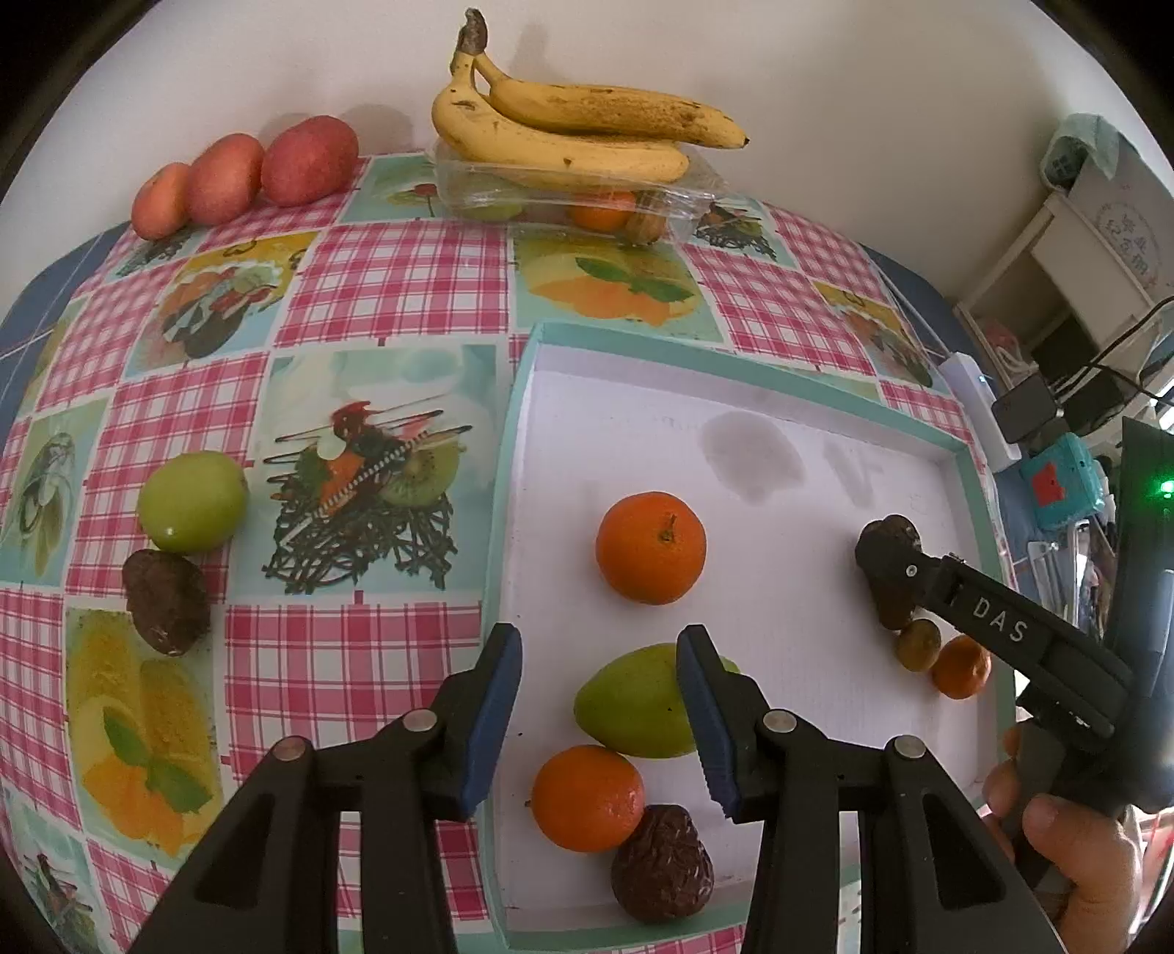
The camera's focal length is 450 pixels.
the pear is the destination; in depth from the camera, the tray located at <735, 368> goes closer
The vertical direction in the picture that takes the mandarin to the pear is down.
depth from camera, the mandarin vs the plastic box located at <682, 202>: closer
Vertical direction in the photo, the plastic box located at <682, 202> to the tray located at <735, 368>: down.
